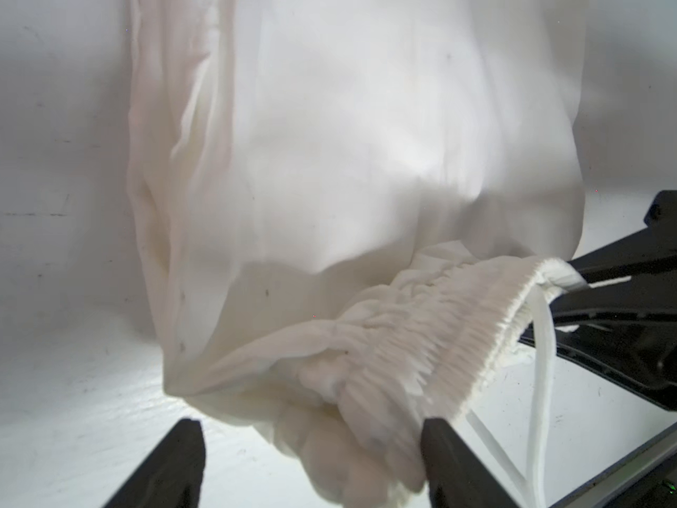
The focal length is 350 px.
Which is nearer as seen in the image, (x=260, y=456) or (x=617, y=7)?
(x=260, y=456)

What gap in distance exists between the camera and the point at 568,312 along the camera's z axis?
0.161 meters

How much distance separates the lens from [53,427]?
0.117 meters

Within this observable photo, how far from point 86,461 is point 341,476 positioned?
93 mm

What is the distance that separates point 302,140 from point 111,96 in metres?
0.067

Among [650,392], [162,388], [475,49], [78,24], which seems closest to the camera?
[78,24]

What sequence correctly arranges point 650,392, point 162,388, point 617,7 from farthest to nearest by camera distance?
point 617,7 > point 650,392 > point 162,388

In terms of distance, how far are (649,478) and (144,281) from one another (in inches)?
19.87

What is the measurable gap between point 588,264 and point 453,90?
98 mm

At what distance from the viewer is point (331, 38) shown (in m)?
0.132

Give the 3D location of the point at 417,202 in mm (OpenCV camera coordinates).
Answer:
(37, -23, 168)

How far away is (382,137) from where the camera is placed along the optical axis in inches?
5.98

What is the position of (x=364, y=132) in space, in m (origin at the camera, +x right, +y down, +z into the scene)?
(0.011, -0.048, 0.146)

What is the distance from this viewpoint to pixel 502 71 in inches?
7.67

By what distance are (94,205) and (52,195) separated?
0.039 ft

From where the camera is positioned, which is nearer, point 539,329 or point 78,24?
point 78,24

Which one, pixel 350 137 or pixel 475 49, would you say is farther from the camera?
pixel 475 49

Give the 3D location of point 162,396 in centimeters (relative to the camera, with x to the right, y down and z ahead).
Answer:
(-6.8, 5.1, 13.5)

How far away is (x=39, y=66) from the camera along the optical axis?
0.102 m

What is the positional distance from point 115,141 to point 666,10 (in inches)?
18.20

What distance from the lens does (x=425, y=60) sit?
0.161 m

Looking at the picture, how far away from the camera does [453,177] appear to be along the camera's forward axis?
0.180 metres

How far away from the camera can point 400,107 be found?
155 mm
